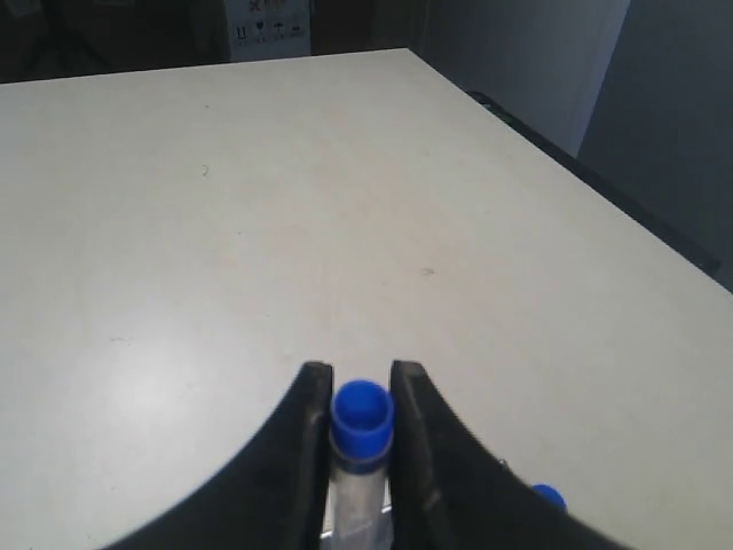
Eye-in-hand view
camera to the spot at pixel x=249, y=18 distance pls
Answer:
1.395 meters
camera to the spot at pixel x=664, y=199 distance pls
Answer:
0.824 meters
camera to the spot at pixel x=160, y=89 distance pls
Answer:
0.604 meters
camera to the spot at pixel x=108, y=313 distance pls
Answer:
0.350 meters
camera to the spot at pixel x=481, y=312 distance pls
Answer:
0.376 meters
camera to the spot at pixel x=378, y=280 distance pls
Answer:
0.394 meters
